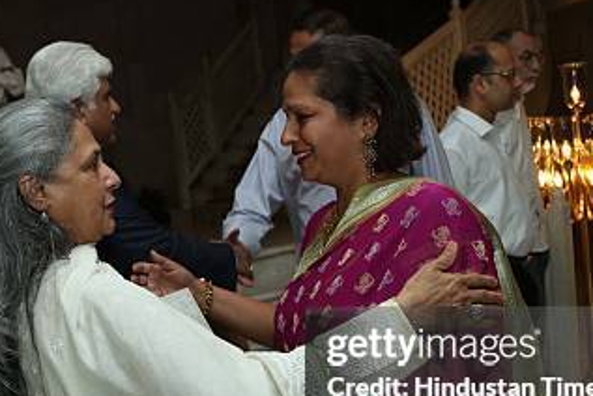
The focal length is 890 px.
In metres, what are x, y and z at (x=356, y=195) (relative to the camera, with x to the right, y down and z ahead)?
(0.12, 0.00, 1.79)

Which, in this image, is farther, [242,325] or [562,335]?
[562,335]

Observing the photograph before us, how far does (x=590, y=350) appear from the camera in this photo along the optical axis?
14.8 feet

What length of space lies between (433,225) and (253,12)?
7545 mm

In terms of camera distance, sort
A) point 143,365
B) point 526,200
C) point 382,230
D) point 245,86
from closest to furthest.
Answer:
point 143,365
point 382,230
point 526,200
point 245,86

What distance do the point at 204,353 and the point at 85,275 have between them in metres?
0.25

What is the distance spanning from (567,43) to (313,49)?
11.2m

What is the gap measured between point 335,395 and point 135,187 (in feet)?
27.4

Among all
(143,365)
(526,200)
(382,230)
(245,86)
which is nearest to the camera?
(143,365)

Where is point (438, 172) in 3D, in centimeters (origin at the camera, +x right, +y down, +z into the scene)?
(41, -7, 267)

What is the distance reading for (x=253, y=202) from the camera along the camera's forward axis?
10.1 feet

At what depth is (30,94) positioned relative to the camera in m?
2.12

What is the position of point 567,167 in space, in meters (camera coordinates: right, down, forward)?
(1.30, -0.15, 4.49)

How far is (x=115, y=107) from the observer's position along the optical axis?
213 centimetres

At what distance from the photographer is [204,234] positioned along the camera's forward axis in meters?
6.56

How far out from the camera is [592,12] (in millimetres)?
12426

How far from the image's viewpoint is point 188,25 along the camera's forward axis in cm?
966

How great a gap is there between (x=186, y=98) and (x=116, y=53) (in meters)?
1.11

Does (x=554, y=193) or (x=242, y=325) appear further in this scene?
(x=554, y=193)

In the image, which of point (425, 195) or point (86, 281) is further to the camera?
point (425, 195)

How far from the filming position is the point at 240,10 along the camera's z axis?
10.2m

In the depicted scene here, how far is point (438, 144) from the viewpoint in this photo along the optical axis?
107 inches

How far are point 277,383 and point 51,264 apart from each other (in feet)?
1.47
